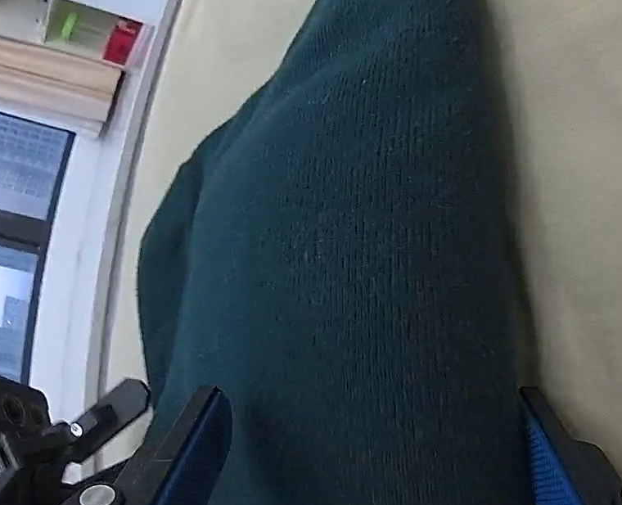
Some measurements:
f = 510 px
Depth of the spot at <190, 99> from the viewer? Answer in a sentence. I'd estimate 390mm.
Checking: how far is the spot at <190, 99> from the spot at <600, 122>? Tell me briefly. About 353mm.
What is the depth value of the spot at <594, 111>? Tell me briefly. 90mm from the camera.
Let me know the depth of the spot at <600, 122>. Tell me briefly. Maybe 88mm.
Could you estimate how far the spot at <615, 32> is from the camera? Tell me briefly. 86mm or so.
